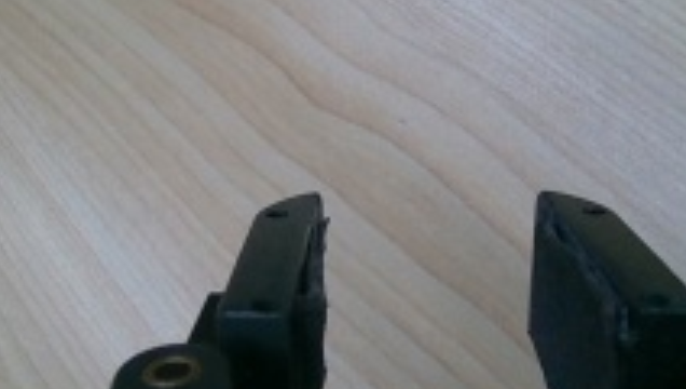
[INFO] pixel (399, 215) distance from viewpoint: 17.3 cm
[INFO] depth at pixel (192, 247): 18.2 cm
[INFO] real distance pixel (76, 364) to pixel (629, 260): 14.6 cm
